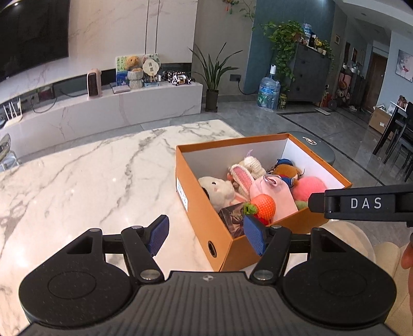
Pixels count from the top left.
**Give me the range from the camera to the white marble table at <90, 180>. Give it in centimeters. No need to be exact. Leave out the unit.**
42

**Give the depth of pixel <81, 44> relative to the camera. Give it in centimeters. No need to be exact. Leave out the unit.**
108

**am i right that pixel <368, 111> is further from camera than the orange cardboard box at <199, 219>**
yes

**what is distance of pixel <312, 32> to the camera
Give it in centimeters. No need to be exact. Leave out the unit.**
218

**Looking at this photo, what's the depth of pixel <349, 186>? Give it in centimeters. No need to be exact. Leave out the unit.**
32

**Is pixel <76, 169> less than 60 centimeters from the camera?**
yes

